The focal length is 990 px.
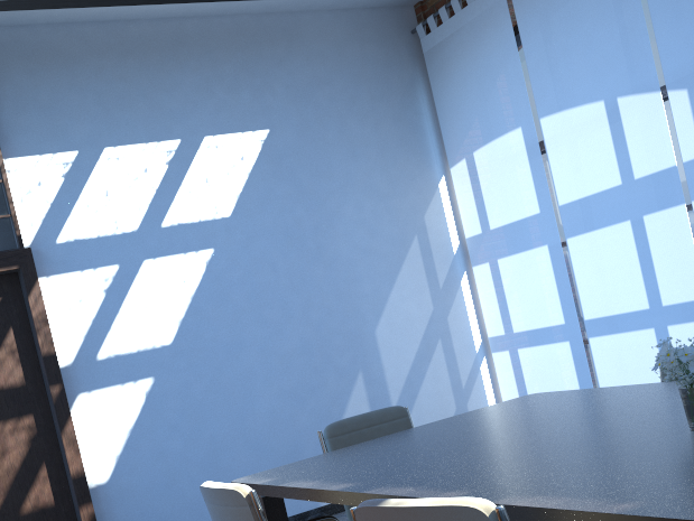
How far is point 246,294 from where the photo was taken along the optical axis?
7687 mm

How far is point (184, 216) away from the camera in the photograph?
758 centimetres

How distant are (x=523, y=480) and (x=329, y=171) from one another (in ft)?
18.2

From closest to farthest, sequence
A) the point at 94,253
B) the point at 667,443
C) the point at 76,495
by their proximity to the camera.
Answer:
the point at 667,443 → the point at 76,495 → the point at 94,253

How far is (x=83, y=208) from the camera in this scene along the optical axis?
726cm

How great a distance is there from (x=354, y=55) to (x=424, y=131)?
2.83ft

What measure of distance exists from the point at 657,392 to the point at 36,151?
4.82 meters

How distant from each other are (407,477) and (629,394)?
54.2 inches

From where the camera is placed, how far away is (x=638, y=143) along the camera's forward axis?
660 centimetres

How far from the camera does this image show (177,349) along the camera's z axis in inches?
290

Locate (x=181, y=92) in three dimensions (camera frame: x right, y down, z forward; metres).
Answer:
(-1.25, -1.26, 7.75)

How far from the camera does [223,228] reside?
25.3ft

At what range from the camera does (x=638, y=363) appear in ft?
22.6

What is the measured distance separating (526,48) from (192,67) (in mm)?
2525

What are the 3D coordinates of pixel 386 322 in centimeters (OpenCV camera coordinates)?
(32, 51, 818)

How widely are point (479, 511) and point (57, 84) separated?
5979mm

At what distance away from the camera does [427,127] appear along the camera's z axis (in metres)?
8.68

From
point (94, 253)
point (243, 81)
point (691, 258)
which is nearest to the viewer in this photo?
point (691, 258)

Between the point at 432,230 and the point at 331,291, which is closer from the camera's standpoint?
the point at 331,291

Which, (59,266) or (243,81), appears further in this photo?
(243,81)

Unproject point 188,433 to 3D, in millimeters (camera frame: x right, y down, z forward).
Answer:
(-1169, 1275, 7302)

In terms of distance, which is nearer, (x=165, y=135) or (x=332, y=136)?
(x=165, y=135)

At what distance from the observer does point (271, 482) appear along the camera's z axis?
4156mm
